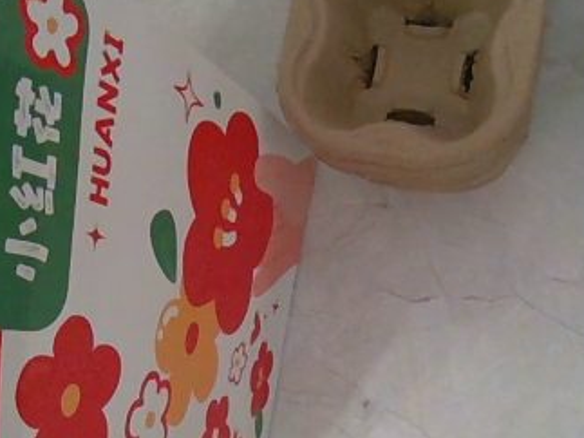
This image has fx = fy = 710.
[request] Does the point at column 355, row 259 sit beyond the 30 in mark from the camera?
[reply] No
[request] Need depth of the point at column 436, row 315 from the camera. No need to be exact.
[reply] 14 in
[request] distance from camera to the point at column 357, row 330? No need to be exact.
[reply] 15 in
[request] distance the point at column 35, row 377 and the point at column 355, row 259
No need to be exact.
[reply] 9 in
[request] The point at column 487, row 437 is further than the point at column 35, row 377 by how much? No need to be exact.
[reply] 6 in
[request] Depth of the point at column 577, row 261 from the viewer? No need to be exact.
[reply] 13 in
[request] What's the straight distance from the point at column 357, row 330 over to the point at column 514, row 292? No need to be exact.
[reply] 3 in
